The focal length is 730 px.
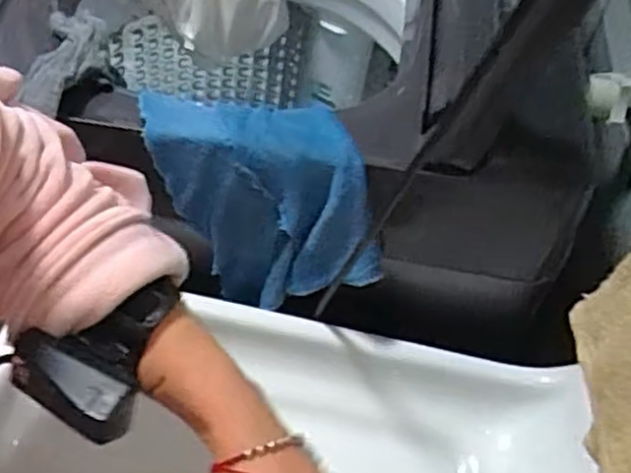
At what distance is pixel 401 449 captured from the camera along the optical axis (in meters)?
0.58

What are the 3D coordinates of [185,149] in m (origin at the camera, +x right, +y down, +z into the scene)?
(-0.095, -0.063, 0.520)

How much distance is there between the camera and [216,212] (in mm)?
560

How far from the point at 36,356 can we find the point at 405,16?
65.9 cm

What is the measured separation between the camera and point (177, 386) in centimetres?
36.9

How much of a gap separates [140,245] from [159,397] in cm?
8.2

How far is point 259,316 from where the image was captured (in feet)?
1.95

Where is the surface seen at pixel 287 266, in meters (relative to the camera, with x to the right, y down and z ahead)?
(-0.023, 0.023, 0.572)

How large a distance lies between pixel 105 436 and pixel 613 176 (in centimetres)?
50.0

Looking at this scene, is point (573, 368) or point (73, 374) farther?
point (573, 368)

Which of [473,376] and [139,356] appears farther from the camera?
[473,376]

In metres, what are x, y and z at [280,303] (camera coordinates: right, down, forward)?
(-0.031, 0.055, 0.597)

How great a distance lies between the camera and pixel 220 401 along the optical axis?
371 mm

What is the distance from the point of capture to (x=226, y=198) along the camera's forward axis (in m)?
0.55

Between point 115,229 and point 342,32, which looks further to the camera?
point 342,32

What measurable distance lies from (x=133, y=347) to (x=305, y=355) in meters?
0.24

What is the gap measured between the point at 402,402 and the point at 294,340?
0.317 ft

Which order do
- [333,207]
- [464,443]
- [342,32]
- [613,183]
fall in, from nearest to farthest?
[333,207] < [464,443] < [613,183] < [342,32]

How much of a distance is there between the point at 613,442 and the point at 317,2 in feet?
2.32

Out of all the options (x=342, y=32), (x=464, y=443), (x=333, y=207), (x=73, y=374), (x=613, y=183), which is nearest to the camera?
(x=73, y=374)

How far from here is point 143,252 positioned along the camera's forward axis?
38.1 centimetres

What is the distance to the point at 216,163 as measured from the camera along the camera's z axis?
0.53 m

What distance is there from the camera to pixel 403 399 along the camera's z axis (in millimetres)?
594
